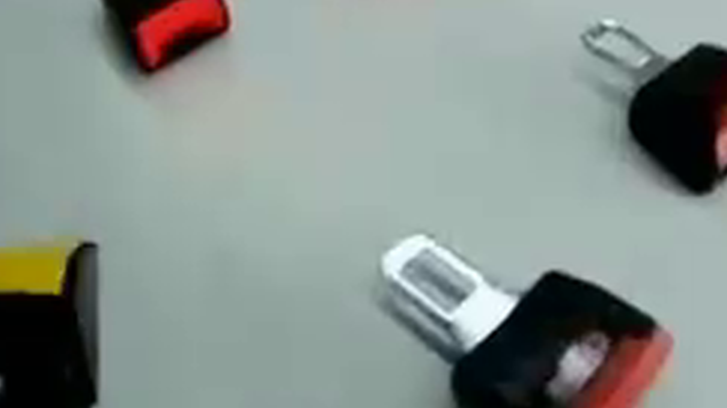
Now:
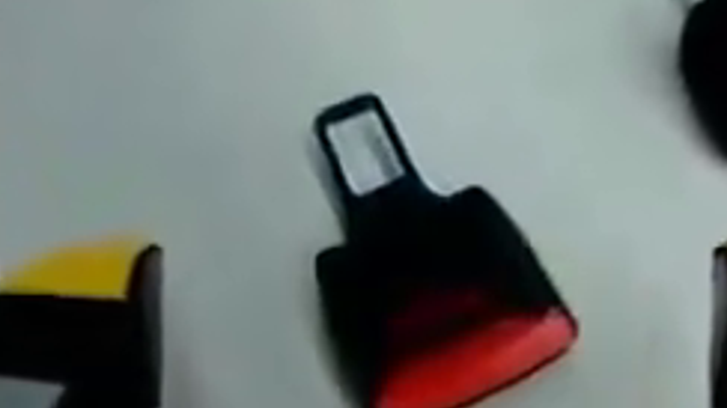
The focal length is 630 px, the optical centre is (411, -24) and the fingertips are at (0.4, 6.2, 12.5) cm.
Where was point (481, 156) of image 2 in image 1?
[518, 255]
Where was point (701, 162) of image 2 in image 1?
[678, 203]
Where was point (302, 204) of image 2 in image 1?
[392, 340]
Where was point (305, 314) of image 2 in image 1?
out of view
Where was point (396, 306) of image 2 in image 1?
[548, 376]
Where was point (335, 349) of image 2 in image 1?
out of view
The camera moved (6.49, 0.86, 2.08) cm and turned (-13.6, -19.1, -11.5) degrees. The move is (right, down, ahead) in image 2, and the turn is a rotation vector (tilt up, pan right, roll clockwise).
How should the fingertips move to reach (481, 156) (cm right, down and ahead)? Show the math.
Same point in image 1: (518, 255)
Lens distortion: significant, but it mostly cancels in the depth
With the camera's turn undone = (518, 255) rotated by (13.6, 19.1, 11.5) degrees = (689, 146)
Shift in x = 689 − 481 = 208 px
Pixels from centre = 689 − 411 = 278 px
Depth = (focal length × move right − pixels from centre × move ahead) / shift = (630 × 6.49 − 278 × 2.08) / 208 = (4088.7 − 578.24) / 208 = 3510.46 / 208 = 16.9 cm
Right of the camera ≈ 1.9 cm
Down from the camera ≈ 5.0 cm
Offset = (right, down, depth) − fingertips = (1.9, 5.0, 16.9) − (0.4, 6.2, 12.5) = (1.5, -1.2, 4.4) cm
Between the fingers? no
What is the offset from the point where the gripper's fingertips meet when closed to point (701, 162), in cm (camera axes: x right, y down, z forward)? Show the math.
Same point in image 1: (678, 203)
Lens distortion: significant, but it mostly cancels in the depth
With the camera's turn undone = (678, 203) rotated by (13.6, 19.1, 11.5) degrees = (896, 151)
Shift in x = 896 − 701 = 195 px
Pixels from centre = 896 − 411 = 485 px
Depth = (focal length × move right − pixels from centre × move ahead) / shift = (630 × 6.49 − 485 × 2.08) / 195 = (4088.7 − 1008.8) / 195 = 3079.9 / 195 = 15.8 cm
Right of the camera ≈ 8.1 cm
Down from the camera ≈ 5.2 cm
Offset = (right, down, depth) − fingertips = (8.1, 5.2, 15.8) − (0.4, 6.2, 12.5) = (7.7, -1.0, 3.3) cm
Between the fingers? no
